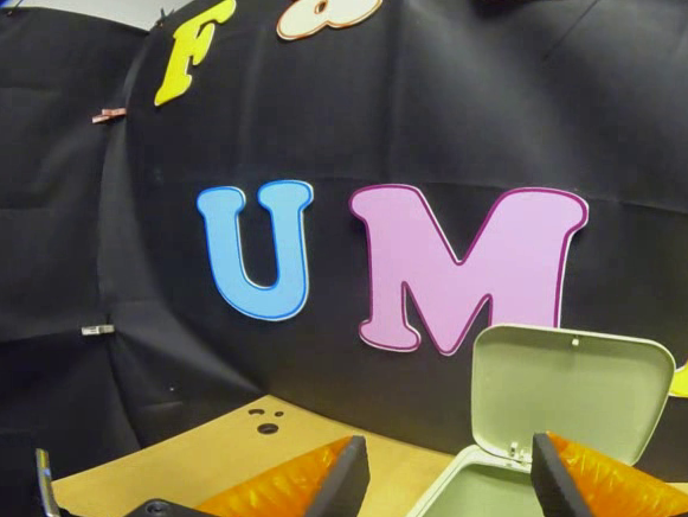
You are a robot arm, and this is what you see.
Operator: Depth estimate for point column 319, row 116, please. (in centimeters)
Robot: 60.9 centimeters
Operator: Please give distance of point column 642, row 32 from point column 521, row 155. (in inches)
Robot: 10.5 inches
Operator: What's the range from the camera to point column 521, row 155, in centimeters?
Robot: 43.2 centimeters
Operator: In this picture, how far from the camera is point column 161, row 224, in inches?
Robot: 38.3 inches
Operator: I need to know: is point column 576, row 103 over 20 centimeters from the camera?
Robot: Yes
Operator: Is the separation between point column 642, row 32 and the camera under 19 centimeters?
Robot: No
